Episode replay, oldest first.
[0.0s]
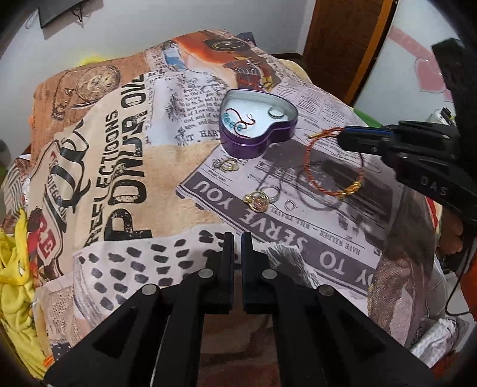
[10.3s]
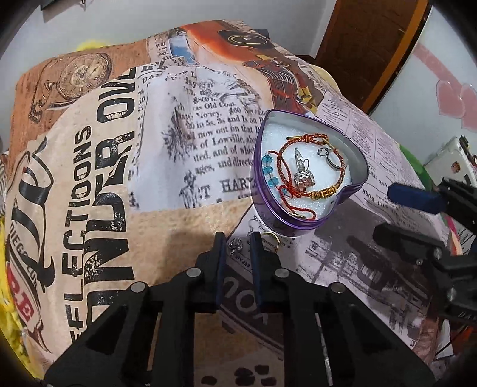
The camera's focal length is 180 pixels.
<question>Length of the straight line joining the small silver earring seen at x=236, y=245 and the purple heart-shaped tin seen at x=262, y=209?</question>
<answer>3.2 centimeters.</answer>
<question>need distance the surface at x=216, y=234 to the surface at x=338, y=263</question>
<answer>9.4 centimeters.</answer>
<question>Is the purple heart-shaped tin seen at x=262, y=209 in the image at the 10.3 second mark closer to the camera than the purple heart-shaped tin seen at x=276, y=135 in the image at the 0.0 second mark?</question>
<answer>Yes.</answer>
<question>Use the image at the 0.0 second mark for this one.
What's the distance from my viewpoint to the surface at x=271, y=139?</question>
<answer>21.2 centimeters.</answer>
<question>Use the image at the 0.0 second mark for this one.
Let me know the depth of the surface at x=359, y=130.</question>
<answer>12.4 centimeters.</answer>
